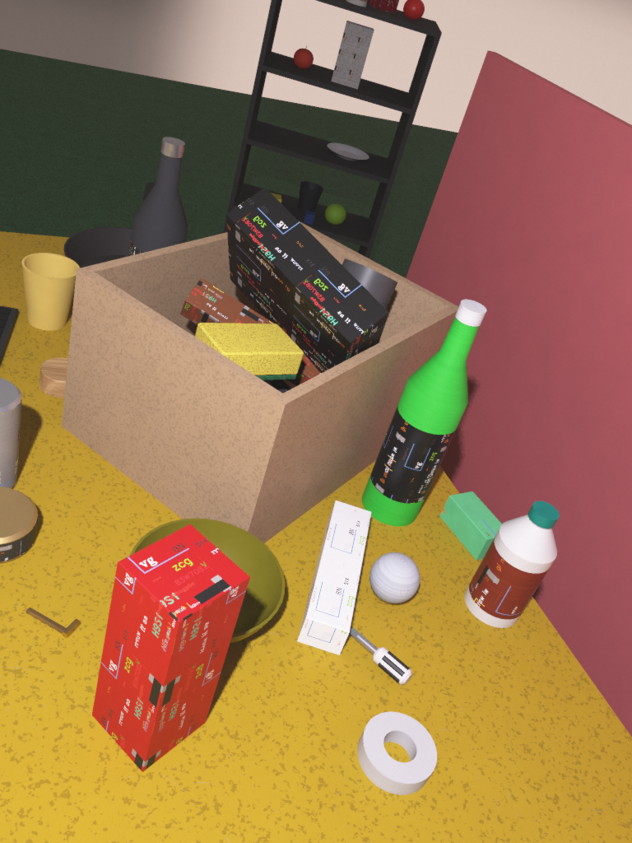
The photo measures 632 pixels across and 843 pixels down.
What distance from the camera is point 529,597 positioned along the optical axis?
880 mm

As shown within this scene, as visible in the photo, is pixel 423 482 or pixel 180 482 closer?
pixel 180 482

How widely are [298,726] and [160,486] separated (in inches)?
12.73

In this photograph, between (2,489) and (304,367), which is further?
(304,367)

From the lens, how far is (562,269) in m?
1.31

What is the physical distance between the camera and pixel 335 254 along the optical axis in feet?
3.69

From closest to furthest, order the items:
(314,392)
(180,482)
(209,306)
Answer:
(314,392)
(180,482)
(209,306)

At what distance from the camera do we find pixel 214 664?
642 millimetres

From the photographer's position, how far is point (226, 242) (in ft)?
3.42

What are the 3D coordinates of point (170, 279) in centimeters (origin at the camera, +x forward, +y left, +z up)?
(98.6, 18.4, 17.9)

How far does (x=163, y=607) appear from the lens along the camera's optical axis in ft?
1.82

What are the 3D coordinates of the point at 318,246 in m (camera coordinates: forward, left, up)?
(0.877, -0.002, 0.196)

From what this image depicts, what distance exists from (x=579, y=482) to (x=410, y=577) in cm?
54.0

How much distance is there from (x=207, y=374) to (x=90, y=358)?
0.18 meters

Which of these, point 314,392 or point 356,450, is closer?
point 314,392

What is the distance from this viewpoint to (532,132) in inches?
54.07

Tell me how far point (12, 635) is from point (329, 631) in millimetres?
303

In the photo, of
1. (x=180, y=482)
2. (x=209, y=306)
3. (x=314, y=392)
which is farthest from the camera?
(x=209, y=306)

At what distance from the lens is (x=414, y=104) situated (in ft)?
8.62

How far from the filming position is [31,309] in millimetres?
1129

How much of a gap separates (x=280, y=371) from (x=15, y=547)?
33.9cm

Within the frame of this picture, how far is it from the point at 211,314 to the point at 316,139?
86.62 inches

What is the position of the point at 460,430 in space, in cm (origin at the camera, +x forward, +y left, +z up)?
(157.1, -29.1, -1.7)
